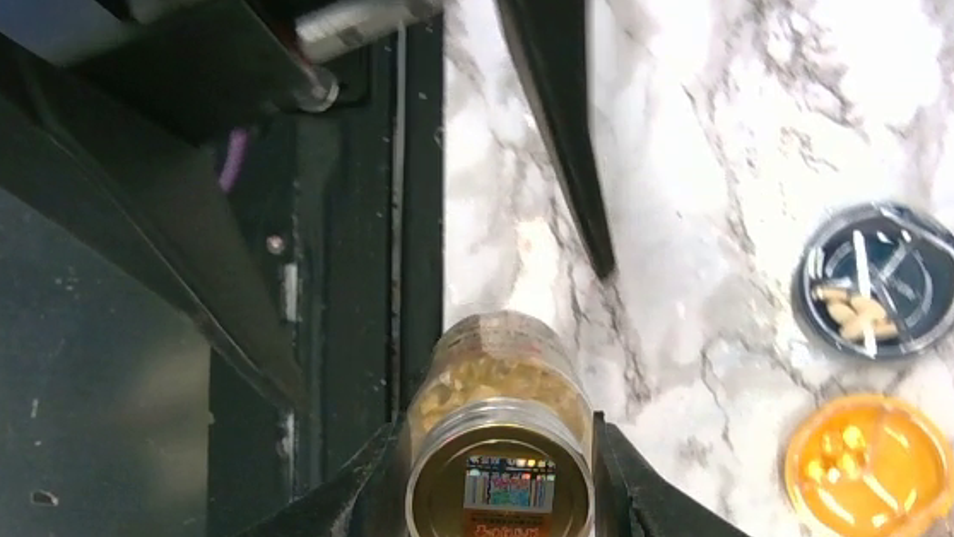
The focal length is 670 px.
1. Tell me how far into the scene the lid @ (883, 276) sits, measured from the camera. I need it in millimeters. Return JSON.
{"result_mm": 321}
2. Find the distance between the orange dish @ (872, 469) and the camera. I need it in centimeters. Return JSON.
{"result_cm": 32.2}
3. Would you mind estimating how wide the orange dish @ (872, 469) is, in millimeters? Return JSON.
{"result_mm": 72}
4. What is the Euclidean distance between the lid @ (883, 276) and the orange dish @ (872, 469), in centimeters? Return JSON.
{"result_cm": 9.3}
